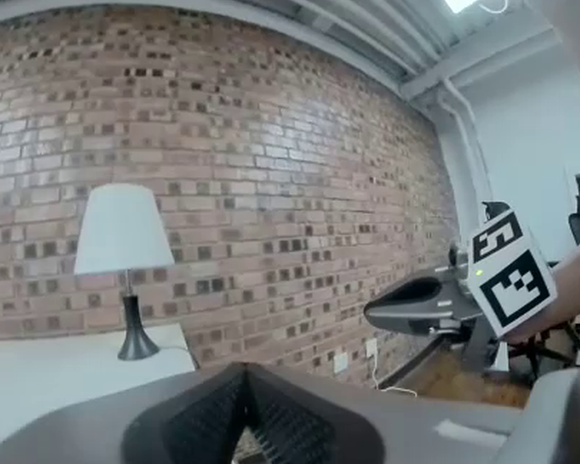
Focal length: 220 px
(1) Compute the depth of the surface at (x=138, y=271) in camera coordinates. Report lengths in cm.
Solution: 57.9 cm from the camera.
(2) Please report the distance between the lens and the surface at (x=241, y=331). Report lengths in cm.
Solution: Maybe 74.5 cm.
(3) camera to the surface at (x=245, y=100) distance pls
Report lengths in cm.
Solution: It's 93.9 cm away.
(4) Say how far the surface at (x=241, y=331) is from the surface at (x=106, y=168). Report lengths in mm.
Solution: My estimate is 777 mm.
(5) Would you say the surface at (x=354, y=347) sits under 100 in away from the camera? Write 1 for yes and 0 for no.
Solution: 1
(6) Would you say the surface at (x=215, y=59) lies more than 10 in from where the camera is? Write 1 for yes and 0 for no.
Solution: 1
